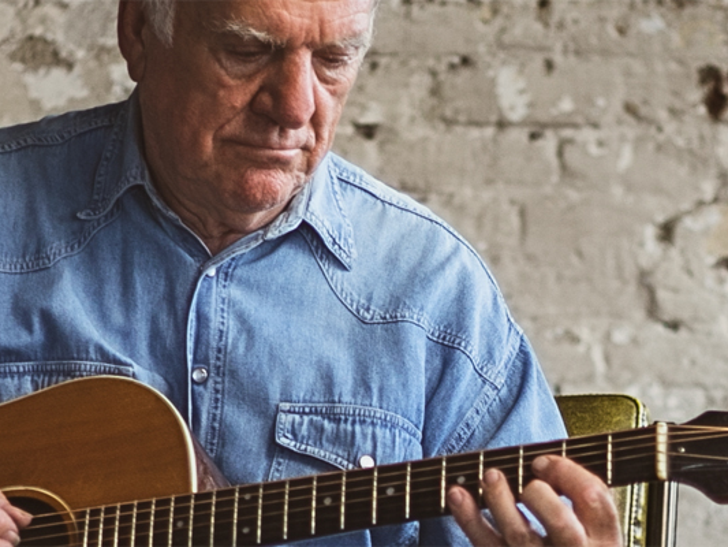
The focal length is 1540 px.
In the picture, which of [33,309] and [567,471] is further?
[33,309]

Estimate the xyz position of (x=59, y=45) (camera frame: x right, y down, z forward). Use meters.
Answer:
(-0.65, -0.49, 3.28)

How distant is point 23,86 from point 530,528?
6.36 feet

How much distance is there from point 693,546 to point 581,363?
0.47 meters

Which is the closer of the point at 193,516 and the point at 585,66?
the point at 193,516

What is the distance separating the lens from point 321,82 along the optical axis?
1916 millimetres

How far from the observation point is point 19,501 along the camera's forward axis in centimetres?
184

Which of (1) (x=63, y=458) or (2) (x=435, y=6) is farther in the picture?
(2) (x=435, y=6)

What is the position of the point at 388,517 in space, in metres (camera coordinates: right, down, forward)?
(0.03, 0.27, 1.74)

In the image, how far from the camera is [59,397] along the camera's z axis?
1.85m

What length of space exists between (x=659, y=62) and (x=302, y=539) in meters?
1.81

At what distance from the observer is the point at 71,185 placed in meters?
2.10

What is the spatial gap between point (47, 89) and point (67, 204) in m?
1.26

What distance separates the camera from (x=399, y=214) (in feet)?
7.12

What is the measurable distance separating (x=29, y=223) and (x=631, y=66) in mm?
1628

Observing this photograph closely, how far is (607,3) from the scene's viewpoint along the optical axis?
3293mm

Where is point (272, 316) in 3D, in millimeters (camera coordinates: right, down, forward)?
(-121, 57, 2041)

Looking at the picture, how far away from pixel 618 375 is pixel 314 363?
4.61ft

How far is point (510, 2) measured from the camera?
10.8 feet

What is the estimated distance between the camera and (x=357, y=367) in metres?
2.03

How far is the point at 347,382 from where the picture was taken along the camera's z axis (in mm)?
2025

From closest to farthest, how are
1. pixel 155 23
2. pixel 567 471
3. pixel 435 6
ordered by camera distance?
pixel 567 471 < pixel 155 23 < pixel 435 6

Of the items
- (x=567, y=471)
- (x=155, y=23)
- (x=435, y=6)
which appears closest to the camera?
(x=567, y=471)
